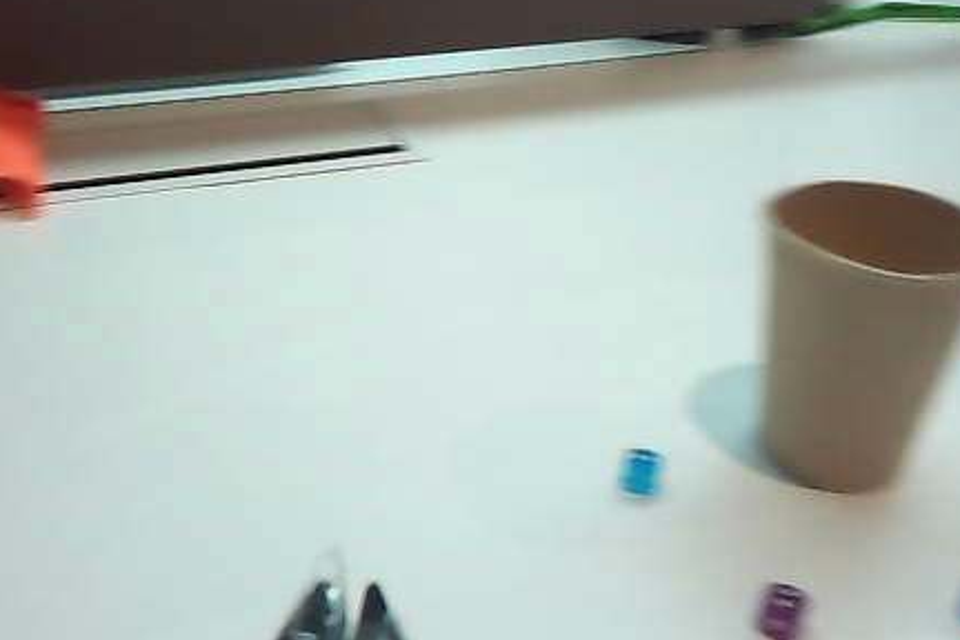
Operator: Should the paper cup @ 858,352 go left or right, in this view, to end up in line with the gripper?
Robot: left
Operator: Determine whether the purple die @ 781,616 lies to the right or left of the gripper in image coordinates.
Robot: right
